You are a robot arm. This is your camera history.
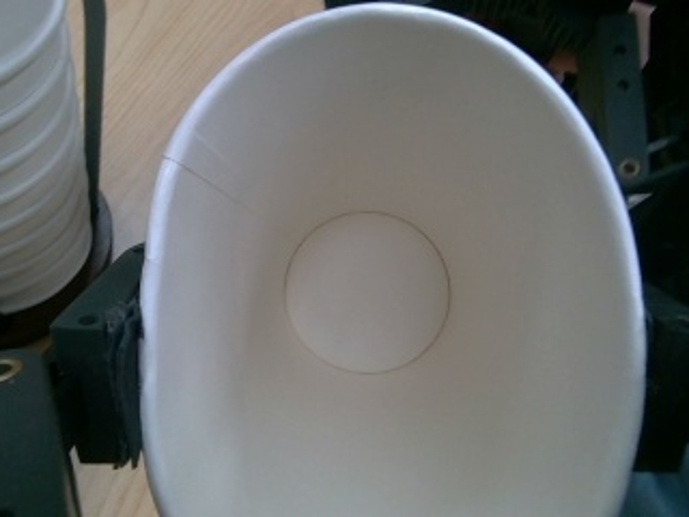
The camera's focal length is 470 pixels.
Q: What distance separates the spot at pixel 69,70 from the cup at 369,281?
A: The estimated distance from the cup at 369,281 to the spot at pixel 69,70 is 11.0 cm.
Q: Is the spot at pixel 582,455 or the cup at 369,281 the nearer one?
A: Between the spot at pixel 582,455 and the cup at 369,281, the one more in the foreground is the spot at pixel 582,455.
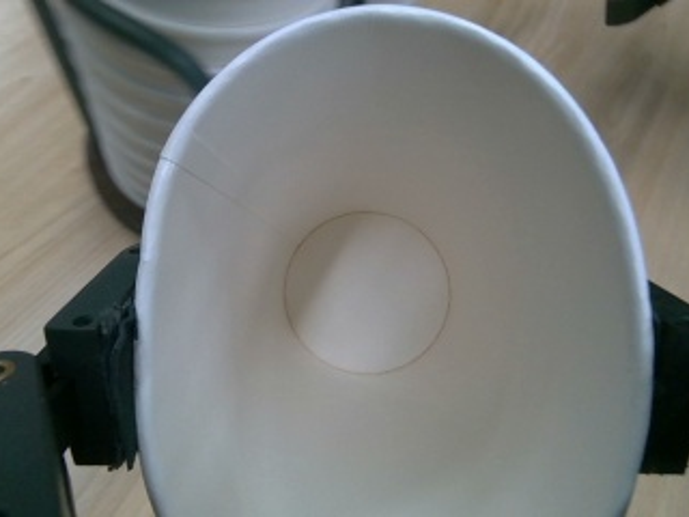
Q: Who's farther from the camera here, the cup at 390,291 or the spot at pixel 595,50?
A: In terms of distance to the camera, between the cup at 390,291 and the spot at pixel 595,50 the larger belongs to the spot at pixel 595,50.
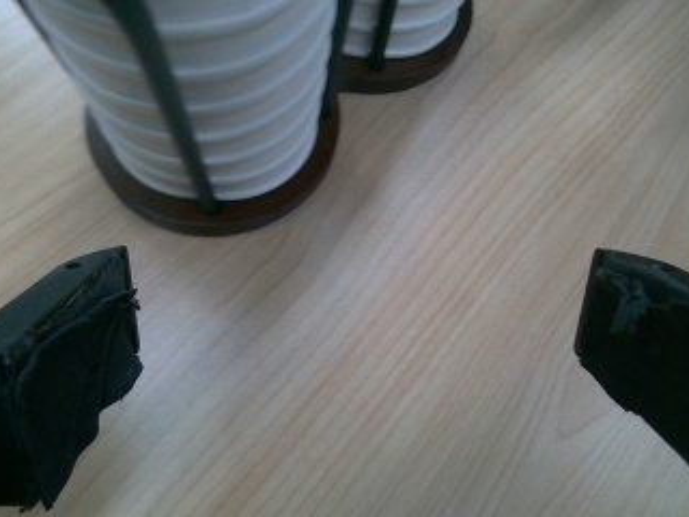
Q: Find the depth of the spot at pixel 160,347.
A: The range from the camera to the spot at pixel 160,347 is 16.8 cm.
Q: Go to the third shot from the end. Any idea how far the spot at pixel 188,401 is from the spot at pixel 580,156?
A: The real-world distance between the spot at pixel 188,401 and the spot at pixel 580,156 is approximately 7.3 cm.
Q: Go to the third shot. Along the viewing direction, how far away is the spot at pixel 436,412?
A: The spot at pixel 436,412 sits 17.5 cm from the camera.
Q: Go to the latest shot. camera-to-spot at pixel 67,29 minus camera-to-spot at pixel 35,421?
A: Relative to the spot at pixel 35,421, the spot at pixel 67,29 is further back by 4.5 cm.
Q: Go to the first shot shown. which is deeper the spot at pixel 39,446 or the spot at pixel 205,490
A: Depth comparison of the spot at pixel 39,446 and the spot at pixel 205,490: the farther is the spot at pixel 205,490.
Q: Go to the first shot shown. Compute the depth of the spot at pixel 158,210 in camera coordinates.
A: Judging by eye, the spot at pixel 158,210 is 7.0 cm from the camera.
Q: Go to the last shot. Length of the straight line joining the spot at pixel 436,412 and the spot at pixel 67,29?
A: The distance separating the spot at pixel 436,412 and the spot at pixel 67,29 is roughly 16.4 cm.
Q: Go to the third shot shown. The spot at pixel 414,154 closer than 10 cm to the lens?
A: No.
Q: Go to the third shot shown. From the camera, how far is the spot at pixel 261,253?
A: The distance between the lens and the spot at pixel 261,253 is 18.7 cm.
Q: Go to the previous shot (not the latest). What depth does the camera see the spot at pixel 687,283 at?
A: The spot at pixel 687,283 is at a depth of 30.6 cm.
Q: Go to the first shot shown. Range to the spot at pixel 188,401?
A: The photo places the spot at pixel 188,401 at a depth of 7.6 cm.
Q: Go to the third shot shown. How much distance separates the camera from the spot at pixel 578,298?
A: In camera coordinates, the spot at pixel 578,298 has a depth of 20.1 cm.
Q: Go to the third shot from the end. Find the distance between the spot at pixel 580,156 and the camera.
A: The photo places the spot at pixel 580,156 at a depth of 7.2 cm.
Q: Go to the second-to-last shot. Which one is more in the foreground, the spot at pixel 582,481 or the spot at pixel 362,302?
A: In the comparison between the spot at pixel 582,481 and the spot at pixel 362,302, the closer to the camera is the spot at pixel 582,481.
